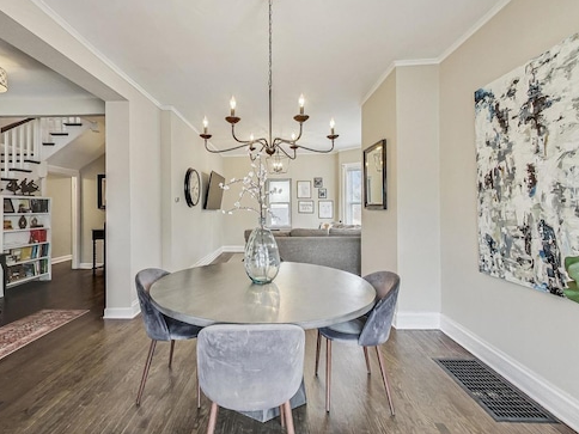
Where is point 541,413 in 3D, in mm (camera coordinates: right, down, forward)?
(1431, 1127, 1949)

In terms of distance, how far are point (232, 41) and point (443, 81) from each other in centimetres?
198

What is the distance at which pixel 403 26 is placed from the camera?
253cm

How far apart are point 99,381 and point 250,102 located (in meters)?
3.47

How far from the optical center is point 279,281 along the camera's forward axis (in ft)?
6.37

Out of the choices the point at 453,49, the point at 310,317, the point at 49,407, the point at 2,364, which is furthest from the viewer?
the point at 453,49

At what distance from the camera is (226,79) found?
3366mm

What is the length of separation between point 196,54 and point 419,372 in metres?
3.20

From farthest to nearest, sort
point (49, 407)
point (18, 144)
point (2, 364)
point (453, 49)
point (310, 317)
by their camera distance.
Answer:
point (18, 144), point (453, 49), point (2, 364), point (49, 407), point (310, 317)

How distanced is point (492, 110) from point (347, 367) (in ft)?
7.10

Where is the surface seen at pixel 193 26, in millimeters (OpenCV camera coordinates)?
(-755, -1471, 2332)

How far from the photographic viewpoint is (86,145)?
5.45 meters

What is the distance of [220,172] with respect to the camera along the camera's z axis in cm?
802

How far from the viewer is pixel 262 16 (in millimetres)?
2262

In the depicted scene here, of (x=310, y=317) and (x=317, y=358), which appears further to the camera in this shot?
(x=317, y=358)

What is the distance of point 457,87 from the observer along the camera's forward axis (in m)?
2.84

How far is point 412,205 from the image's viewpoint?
317 cm

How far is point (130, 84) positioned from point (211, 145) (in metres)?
3.65

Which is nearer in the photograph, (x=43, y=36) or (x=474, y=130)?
(x=43, y=36)

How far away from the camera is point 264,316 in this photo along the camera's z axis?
1.32 meters

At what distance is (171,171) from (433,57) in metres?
3.37

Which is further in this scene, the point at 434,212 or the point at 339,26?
the point at 434,212

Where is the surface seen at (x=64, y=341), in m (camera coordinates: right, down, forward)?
(-2.06, 1.13, 2.67)
